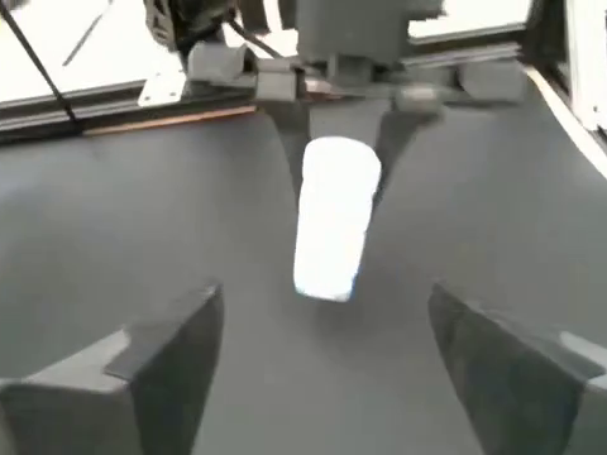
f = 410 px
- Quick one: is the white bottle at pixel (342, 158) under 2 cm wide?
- no
